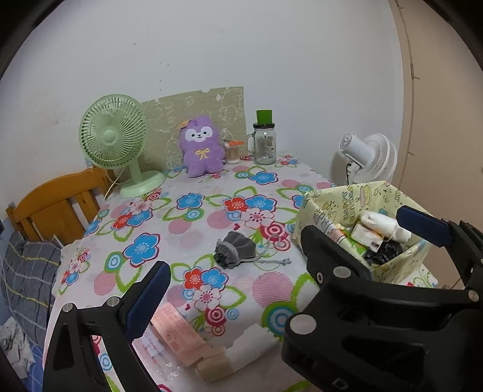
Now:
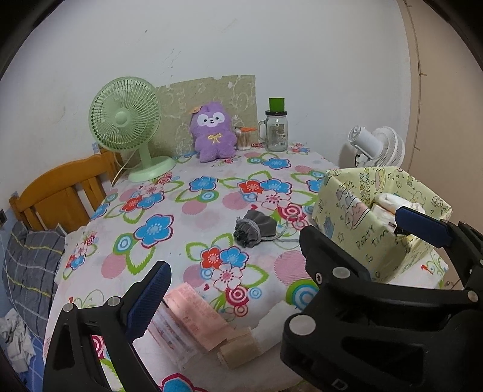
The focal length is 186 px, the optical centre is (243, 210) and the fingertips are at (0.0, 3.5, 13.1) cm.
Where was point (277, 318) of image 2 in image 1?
[251, 339]
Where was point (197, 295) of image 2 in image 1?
[178, 315]
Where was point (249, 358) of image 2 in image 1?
[223, 375]
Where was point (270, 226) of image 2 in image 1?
[249, 248]
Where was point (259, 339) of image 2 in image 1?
[232, 358]
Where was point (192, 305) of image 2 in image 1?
[173, 323]
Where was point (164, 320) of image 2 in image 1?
[148, 337]
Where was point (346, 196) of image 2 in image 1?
[322, 221]
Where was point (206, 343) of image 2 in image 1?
[185, 359]
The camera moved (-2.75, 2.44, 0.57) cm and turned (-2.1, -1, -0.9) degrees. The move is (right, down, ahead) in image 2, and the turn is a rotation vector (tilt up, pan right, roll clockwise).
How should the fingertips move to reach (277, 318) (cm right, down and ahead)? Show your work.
Match in image 1: (251, 339)
Lens distortion: too large to triangulate
Estimated depth ≈ 16.9 cm
Right of the camera ≈ 3.6 cm
Down from the camera ≈ 11.3 cm
From the fingertips = (right, down, depth) − fingertips = (3.6, 11.3, 16.9) − (0.0, 3.5, 13.1) = (3.6, 7.8, 3.8) cm
If I closed now, would that point be between the fingertips? no
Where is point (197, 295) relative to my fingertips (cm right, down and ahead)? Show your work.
Match in image 1: (178, 315)
Lens distortion: too large to triangulate
Estimated depth ≈ 20.7 cm
Right of the camera ≈ -5.7 cm
Down from the camera ≈ 10.5 cm
From the fingertips = (right, down, depth) − fingertips = (-5.7, 10.5, 20.7) − (0.0, 3.5, 13.1) = (-5.7, 7.0, 7.6) cm
If I closed now, would that point be between the fingertips? no
